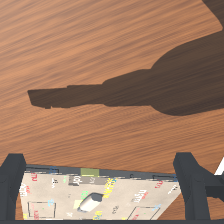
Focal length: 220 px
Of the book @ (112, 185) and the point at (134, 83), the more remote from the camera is the book @ (112, 185).
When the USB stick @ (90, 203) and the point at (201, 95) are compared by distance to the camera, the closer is the point at (201, 95).
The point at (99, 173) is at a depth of 0.245 meters.
